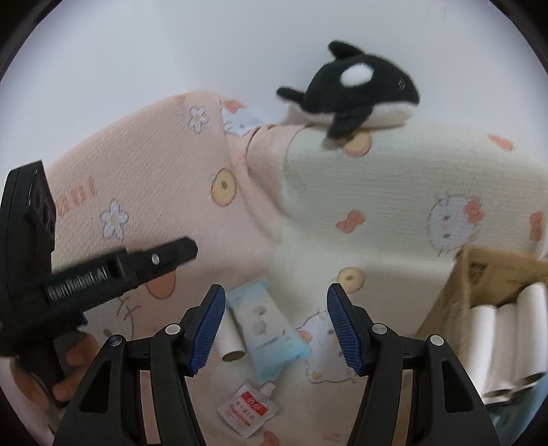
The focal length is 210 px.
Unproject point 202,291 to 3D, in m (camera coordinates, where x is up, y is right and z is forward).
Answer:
(-0.112, -0.132, 0.359)

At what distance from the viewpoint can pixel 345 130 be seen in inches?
9.94

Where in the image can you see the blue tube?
(265, 329)

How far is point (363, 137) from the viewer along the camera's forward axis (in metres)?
0.270

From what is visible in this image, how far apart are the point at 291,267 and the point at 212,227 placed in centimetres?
18.0

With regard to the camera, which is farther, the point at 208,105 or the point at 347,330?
the point at 208,105

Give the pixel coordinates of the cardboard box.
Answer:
(480,274)

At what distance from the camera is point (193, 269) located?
35.0cm

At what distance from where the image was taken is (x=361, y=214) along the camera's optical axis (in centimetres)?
34.3

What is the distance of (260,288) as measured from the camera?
37.9 centimetres

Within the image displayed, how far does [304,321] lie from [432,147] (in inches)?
13.74

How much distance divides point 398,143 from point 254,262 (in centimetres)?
33.9

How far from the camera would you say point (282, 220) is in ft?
1.404

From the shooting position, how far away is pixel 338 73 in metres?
0.230

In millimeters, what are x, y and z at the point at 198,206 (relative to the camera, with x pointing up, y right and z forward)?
(45, -141, 373)

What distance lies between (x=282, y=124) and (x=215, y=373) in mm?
507

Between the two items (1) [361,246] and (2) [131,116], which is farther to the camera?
(1) [361,246]

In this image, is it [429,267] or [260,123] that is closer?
[429,267]

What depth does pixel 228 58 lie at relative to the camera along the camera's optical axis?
35.9 cm
